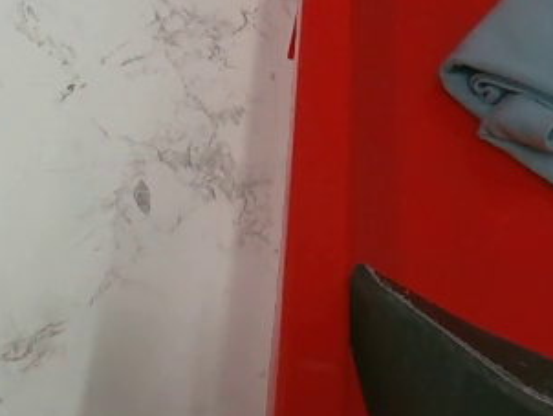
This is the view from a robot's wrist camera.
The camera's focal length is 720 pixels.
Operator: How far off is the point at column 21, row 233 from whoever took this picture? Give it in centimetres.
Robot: Roughly 22.9 cm from the viewpoint.
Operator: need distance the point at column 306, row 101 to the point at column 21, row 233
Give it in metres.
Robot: I'd say 0.111 m.
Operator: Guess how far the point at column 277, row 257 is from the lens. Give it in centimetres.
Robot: About 24.2 cm from the camera.
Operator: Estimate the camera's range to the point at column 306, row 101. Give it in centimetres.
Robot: It's roughly 17.8 cm from the lens.
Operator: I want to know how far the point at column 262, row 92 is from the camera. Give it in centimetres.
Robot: The point at column 262, row 92 sits about 27.8 cm away.
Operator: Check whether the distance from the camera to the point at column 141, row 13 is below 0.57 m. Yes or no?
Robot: yes
